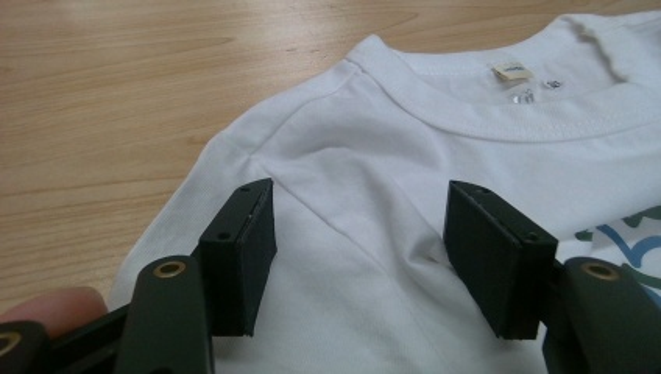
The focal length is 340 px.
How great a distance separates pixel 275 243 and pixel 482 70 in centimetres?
12.9

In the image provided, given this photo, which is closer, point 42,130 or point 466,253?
point 466,253

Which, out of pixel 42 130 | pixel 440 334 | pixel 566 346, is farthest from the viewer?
pixel 42 130

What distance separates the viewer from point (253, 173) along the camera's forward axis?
105 mm

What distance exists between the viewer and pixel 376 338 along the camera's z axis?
3.14 inches

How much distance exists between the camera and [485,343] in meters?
0.080

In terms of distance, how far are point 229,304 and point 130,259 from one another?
0.050 m

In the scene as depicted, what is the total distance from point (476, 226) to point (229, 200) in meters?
0.061

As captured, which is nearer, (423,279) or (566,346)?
(566,346)

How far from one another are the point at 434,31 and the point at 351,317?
0.152m

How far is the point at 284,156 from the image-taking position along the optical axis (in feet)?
0.365

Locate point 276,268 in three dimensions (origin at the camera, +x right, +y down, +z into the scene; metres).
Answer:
(-0.014, 0.021, 0.089)

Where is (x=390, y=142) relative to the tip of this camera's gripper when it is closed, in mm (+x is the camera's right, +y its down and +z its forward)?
(11, -23, 3)

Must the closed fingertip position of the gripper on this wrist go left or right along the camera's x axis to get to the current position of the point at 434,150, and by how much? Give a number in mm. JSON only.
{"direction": "right", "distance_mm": 26}

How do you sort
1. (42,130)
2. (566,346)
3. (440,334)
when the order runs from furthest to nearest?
(42,130)
(440,334)
(566,346)

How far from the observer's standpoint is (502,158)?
115mm

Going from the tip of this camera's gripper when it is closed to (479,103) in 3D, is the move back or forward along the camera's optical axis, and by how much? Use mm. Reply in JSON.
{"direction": "forward", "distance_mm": 26}

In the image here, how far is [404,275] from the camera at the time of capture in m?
0.089

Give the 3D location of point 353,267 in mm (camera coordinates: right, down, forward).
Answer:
(6, 21, 89)

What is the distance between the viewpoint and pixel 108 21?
163mm

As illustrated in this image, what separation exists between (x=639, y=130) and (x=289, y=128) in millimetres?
133

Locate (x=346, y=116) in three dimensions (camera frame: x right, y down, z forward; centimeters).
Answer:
(0.6, -2.6, 12.3)

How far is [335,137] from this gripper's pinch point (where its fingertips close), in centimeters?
2.6

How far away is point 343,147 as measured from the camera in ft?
0.380

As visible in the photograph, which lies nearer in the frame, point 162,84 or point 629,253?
point 629,253

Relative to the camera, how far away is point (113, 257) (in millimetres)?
102

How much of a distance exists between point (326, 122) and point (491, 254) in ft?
0.228
